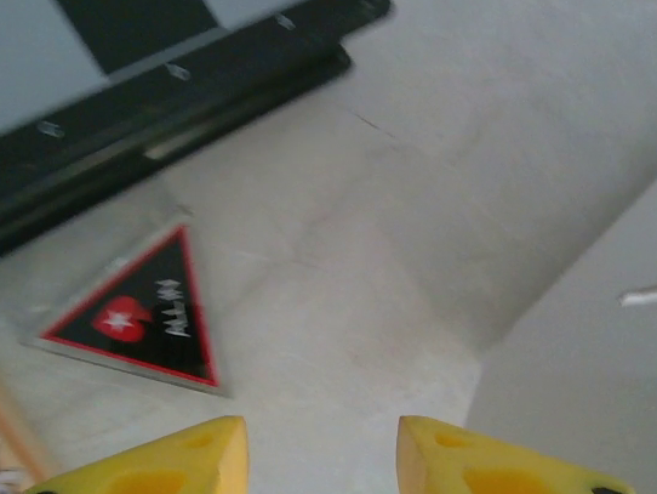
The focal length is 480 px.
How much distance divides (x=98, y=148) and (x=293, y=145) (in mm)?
82

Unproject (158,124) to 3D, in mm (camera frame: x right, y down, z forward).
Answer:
(-50, -36, 138)

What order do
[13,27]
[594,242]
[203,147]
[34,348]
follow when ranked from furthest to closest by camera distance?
1. [594,242]
2. [203,147]
3. [34,348]
4. [13,27]

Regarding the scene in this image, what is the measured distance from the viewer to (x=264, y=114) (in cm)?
19.1

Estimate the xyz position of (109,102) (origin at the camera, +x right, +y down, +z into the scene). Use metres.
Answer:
(-0.062, -0.041, 0.134)

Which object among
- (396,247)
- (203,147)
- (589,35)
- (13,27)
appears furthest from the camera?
(589,35)

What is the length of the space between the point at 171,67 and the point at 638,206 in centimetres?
23.3

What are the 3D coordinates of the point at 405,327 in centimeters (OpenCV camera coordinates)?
(3.2, 3.3, 19.6)

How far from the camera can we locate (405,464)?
3.35 inches

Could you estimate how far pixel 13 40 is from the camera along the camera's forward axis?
0.422 ft

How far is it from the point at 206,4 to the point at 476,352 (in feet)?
0.550

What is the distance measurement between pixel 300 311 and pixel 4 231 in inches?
4.05

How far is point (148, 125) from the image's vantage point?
0.137 m

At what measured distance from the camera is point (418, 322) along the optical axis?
19.9 cm

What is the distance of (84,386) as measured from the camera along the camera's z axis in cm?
15.5

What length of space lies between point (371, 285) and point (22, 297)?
0.412 feet

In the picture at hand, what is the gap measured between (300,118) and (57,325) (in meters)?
0.118

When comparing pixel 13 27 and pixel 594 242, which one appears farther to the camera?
pixel 594 242

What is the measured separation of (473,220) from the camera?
0.709 ft

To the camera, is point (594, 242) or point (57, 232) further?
point (594, 242)

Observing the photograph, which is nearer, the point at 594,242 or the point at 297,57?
the point at 297,57

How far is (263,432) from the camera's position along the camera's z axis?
17.1cm

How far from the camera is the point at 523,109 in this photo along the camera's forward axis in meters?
0.236
